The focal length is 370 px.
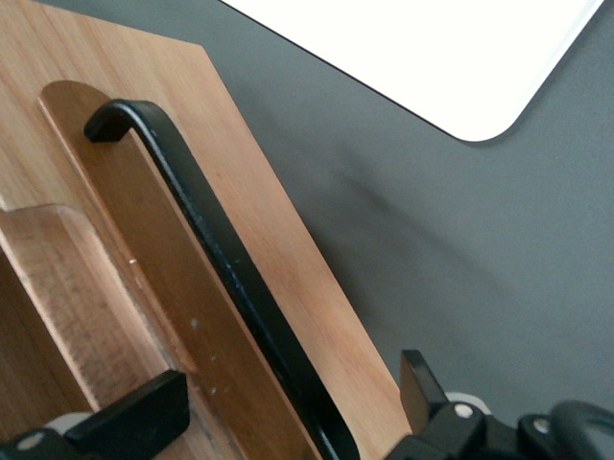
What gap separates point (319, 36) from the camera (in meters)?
0.363

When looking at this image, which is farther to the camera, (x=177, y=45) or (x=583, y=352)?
(x=583, y=352)

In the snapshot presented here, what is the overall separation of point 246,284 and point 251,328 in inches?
0.63

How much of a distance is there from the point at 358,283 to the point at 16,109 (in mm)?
338

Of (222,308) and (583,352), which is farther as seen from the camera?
(583,352)

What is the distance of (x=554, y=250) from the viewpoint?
1.050 feet

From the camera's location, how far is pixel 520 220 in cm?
32.6

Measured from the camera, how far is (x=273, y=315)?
139mm

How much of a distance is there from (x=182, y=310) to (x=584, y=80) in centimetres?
32.7

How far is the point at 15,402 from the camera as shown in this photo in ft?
0.493

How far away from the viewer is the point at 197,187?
0.140m

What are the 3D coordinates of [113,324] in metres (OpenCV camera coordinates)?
(-0.077, 0.037, 0.143)

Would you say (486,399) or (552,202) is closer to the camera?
(552,202)

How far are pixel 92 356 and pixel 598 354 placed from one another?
15.39 inches

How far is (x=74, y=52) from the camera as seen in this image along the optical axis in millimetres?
186

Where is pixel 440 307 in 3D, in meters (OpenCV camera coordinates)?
(0.134, 0.080, 0.381)

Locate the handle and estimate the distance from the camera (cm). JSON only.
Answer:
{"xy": [216, 244], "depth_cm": 13.3}

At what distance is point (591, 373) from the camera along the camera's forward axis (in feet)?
1.089
